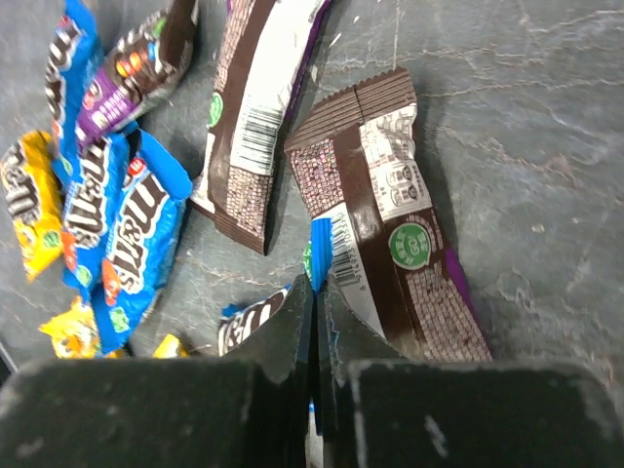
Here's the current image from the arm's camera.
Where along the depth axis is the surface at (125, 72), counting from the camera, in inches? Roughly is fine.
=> ~10 inches.
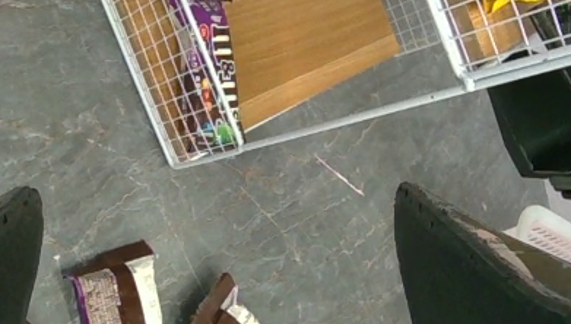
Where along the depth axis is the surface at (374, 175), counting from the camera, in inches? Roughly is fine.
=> ~24 inches.
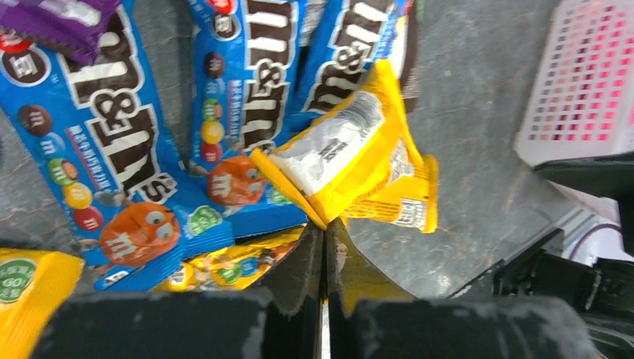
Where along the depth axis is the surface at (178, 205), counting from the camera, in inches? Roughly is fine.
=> ~6 inches.
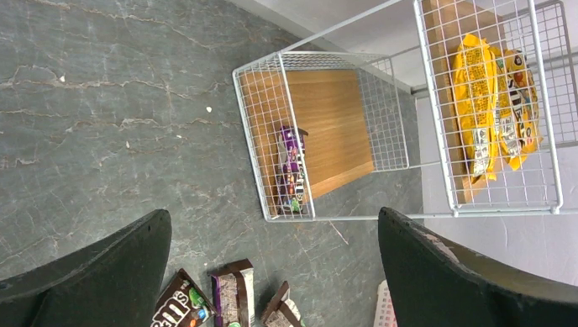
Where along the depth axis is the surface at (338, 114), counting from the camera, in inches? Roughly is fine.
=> ~24 inches.
